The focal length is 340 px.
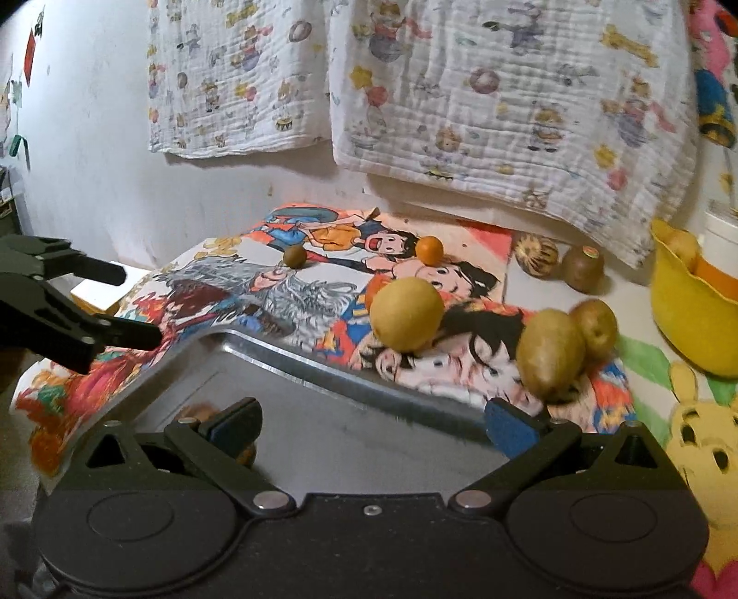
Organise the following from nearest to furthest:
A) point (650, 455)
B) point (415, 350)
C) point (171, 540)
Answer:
point (171, 540) → point (650, 455) → point (415, 350)

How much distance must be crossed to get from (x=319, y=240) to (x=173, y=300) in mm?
210

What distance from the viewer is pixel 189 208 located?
683 millimetres

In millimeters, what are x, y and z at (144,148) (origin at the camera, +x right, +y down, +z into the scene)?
(-575, -424, 643)

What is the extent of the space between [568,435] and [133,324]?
224mm

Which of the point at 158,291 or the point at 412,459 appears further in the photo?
the point at 158,291

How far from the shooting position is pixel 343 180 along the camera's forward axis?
49.6 cm

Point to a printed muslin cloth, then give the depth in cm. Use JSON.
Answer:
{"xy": [485, 102], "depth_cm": 32.9}

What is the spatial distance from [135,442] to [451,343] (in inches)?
9.87

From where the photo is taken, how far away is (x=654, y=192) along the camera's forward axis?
280 mm

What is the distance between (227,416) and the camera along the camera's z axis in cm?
9.8

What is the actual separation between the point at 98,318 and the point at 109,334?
1.2 centimetres

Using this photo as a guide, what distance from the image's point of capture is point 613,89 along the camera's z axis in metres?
0.24

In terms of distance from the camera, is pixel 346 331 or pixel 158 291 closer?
pixel 346 331

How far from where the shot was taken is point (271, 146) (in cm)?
47.2

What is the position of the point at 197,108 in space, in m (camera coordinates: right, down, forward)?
(-0.335, -0.397, 0.504)

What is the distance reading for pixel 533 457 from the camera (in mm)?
69

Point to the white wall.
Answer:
(92,152)

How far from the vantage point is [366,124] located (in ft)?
1.21
